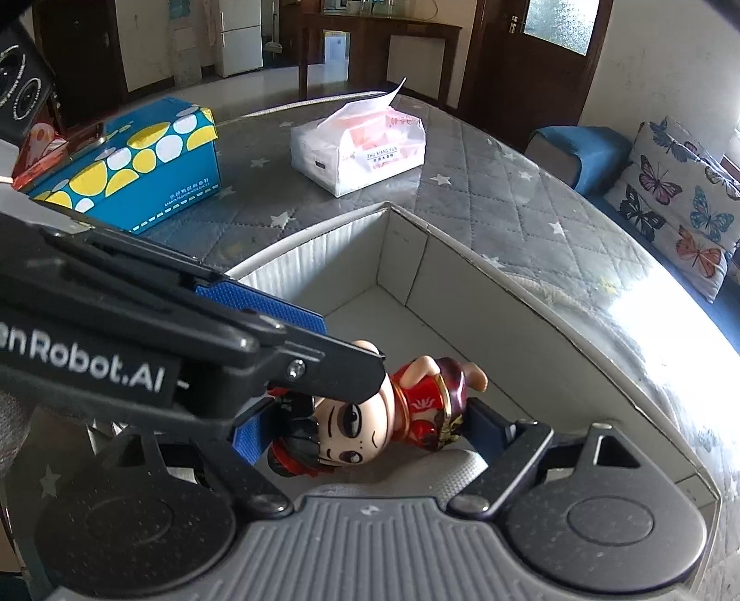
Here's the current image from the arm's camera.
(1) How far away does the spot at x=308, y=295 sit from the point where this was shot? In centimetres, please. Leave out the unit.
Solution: 19.7
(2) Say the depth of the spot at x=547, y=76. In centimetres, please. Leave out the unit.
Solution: 142.1
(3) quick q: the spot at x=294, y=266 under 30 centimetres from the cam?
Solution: Yes
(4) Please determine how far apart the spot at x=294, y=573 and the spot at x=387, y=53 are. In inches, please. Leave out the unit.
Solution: 117.8
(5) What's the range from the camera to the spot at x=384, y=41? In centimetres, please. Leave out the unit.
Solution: 201.7
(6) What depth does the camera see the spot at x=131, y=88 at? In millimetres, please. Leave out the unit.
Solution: 2551
